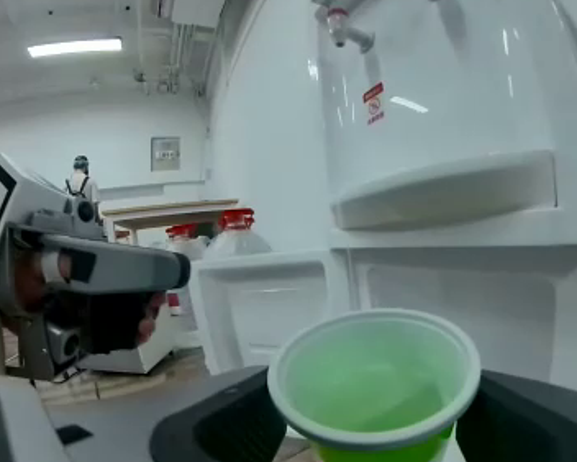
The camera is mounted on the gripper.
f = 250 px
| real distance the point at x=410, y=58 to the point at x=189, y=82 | 4789 mm |
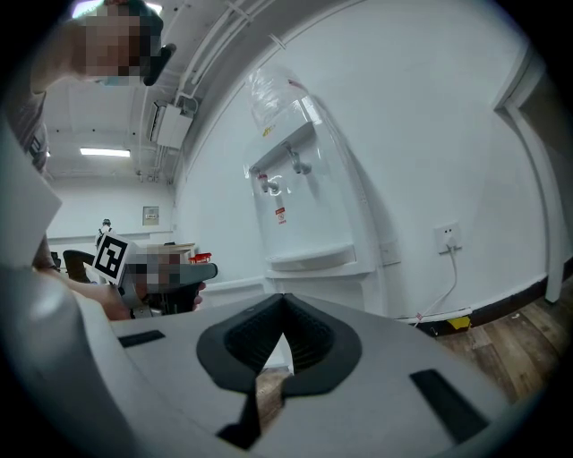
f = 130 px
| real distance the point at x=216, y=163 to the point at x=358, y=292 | 1623 mm |
